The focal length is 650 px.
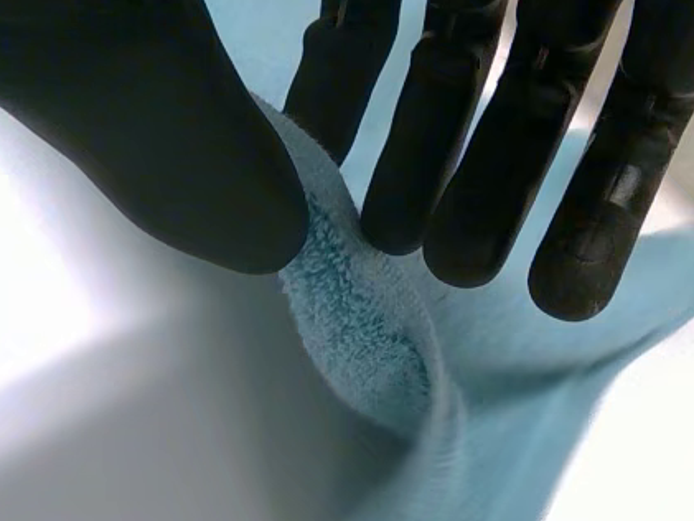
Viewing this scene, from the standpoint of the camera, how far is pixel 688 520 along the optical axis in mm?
404

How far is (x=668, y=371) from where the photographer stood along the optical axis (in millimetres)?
479

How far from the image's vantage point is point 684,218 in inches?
25.76

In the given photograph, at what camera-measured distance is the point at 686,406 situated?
466 millimetres

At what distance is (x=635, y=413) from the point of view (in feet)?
1.44

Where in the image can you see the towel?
[363,325]

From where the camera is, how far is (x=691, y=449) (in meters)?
0.44

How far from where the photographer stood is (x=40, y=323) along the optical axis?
30.2cm

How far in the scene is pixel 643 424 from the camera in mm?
436
